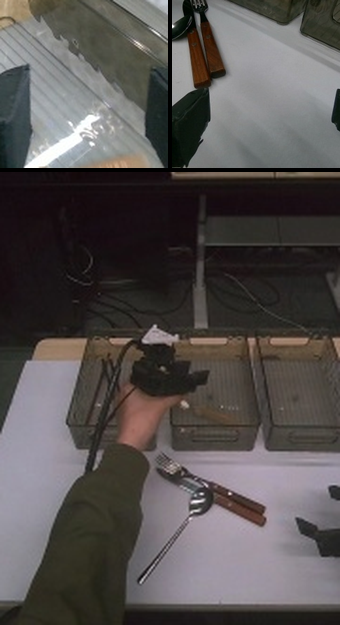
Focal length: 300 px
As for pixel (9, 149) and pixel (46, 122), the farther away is pixel (46, 122).
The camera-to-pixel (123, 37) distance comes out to twenty-two centimetres.
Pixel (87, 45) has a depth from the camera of twenty-six centimetres.
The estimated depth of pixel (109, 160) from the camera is twenty-three centimetres.
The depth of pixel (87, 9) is twenty-four centimetres.
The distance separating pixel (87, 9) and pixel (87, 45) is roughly four centimetres.
